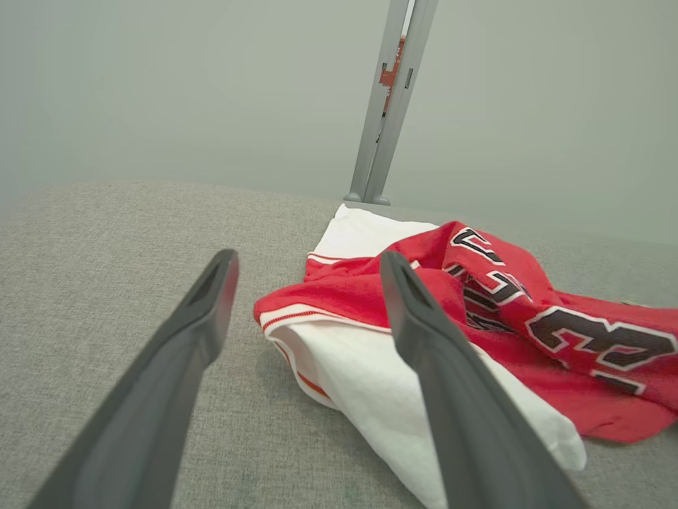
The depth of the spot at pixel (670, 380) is 21.8 cm.
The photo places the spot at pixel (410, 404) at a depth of 16.0 cm.
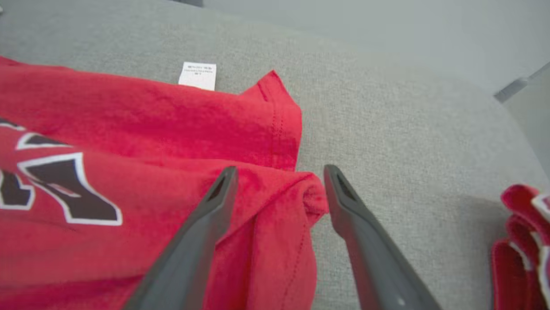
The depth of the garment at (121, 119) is 12.9 cm.
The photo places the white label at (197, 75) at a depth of 17.1 cm.
